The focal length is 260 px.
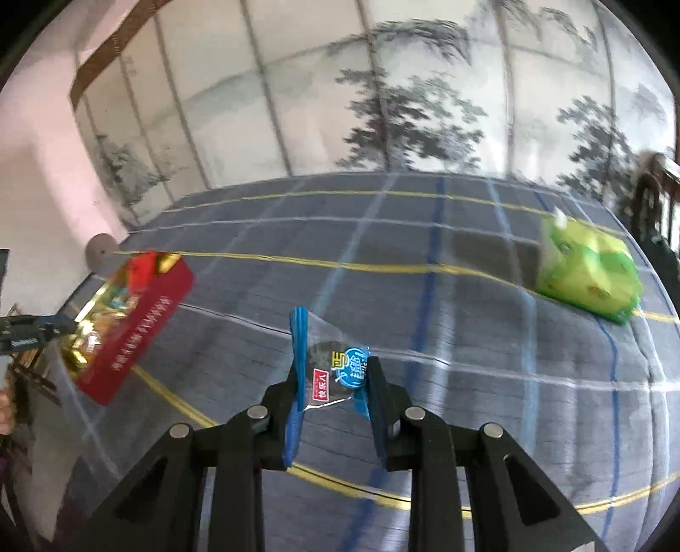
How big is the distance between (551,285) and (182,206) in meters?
0.906

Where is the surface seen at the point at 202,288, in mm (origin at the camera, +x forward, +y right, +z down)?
(330, -185, -8)

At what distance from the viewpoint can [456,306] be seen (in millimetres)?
225

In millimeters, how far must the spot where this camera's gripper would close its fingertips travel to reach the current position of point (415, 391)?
83

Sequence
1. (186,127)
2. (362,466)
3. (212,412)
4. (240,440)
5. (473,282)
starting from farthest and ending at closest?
(186,127) → (473,282) → (212,412) → (362,466) → (240,440)

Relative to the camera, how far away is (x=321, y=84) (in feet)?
2.522

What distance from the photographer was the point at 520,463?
0.046m

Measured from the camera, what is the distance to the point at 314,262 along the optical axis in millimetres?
320

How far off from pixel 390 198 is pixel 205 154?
46.69 inches

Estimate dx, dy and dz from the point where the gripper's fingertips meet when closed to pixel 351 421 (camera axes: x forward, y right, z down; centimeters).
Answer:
(4.2, 1.0, 5.5)

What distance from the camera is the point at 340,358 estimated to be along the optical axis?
10.7 cm

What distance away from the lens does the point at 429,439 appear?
0.062 metres

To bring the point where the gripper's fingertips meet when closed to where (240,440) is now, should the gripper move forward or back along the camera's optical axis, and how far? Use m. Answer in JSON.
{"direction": "back", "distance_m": 0.068}

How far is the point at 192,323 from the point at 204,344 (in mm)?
46

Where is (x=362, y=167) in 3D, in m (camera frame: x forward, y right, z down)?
(0.986, 0.112, -0.521)

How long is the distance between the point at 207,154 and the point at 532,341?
1.480 metres

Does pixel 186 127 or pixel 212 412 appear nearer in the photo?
pixel 212 412

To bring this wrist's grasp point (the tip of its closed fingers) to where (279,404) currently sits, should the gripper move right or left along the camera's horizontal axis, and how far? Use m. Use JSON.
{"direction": "left", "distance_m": 0.020}

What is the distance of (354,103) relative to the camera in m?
0.790

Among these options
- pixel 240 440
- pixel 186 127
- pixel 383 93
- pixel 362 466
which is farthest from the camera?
pixel 186 127

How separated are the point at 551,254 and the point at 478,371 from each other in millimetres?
147

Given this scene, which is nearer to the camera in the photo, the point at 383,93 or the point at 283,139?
the point at 383,93

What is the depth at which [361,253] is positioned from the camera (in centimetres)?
31.4

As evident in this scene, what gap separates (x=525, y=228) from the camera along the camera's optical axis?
0.300m

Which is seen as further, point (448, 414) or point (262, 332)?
point (262, 332)

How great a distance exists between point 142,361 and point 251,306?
0.160 m

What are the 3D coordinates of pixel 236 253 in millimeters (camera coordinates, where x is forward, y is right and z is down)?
(379, -151, -62)
